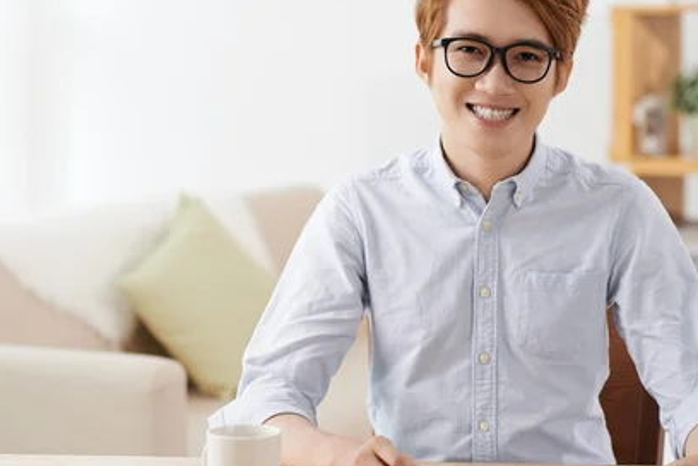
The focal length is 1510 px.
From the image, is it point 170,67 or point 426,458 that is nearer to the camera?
point 426,458

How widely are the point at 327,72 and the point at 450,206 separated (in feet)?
10.4

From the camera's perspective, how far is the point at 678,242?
1828 millimetres

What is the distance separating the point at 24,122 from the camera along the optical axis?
4829 millimetres

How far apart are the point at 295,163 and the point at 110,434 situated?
245cm

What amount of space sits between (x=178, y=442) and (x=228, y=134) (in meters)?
2.45

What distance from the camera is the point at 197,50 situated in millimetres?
5081

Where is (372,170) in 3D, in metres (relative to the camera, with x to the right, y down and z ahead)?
(0.03, -0.08, 1.90)

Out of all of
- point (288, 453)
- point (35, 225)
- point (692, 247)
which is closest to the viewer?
point (288, 453)

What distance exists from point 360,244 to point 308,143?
317 cm

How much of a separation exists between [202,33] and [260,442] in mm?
3804

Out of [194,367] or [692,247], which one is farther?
[692,247]

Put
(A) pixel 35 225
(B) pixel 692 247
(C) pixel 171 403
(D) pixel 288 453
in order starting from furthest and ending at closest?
(B) pixel 692 247
(A) pixel 35 225
(C) pixel 171 403
(D) pixel 288 453

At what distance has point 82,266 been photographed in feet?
10.8

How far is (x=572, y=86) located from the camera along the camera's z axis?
15.4 feet

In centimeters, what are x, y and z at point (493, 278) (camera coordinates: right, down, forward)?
(17, 5, 180)

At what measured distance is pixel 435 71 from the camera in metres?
1.81

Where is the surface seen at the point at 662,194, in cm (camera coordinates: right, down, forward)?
(95, -12, 455)

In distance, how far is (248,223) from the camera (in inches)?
148

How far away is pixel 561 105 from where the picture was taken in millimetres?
4713

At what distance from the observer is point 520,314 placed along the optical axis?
179 cm

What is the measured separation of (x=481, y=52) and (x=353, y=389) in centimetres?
177

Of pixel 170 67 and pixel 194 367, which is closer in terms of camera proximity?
pixel 194 367
